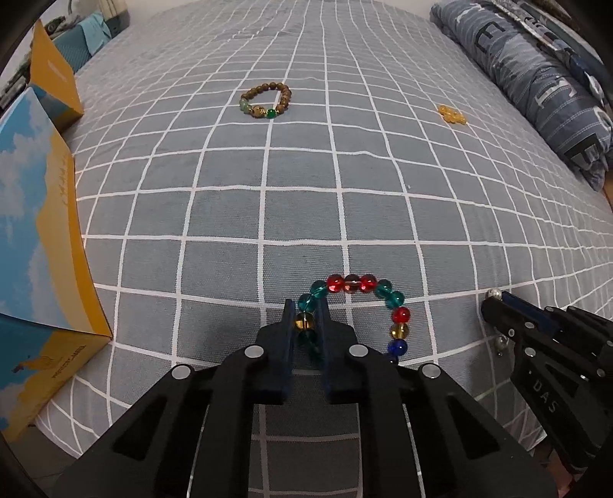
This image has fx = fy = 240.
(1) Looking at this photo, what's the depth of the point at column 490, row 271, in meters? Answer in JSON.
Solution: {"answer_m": 0.138}
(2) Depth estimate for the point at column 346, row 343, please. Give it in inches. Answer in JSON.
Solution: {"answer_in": 3.3}
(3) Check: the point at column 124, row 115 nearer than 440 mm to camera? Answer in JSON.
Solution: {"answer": true}
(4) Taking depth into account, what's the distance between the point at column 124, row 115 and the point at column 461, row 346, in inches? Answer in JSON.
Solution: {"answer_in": 15.6}
